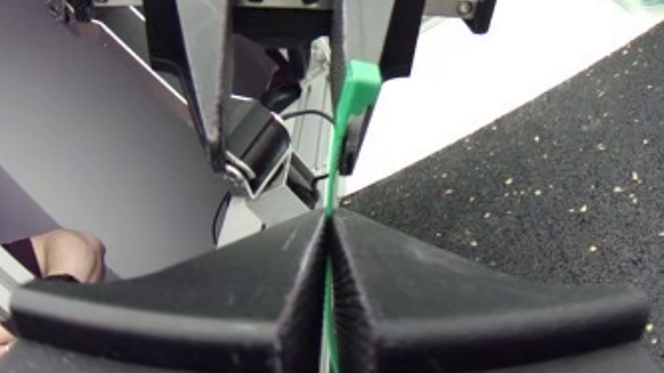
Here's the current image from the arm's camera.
Between the surface at <561, 12> and the surface at <14, 198>, the one more in the foreground is the surface at <561, 12>.
Between the surface at <653, 304> and the surface at <2, 146>, the greater distance from the camera belongs to the surface at <2, 146>.
In this image, the depth of the surface at <503, 212> is roughly 37.5 cm.
From the lens, the surface at <367, 208> is about 50.1 cm away.
From where the picture was taken, the surface at <294, 234> is about 8.7 cm away.
The distance from the surface at <653, 304> to the surface at <2, 146> is 156.7 cm.
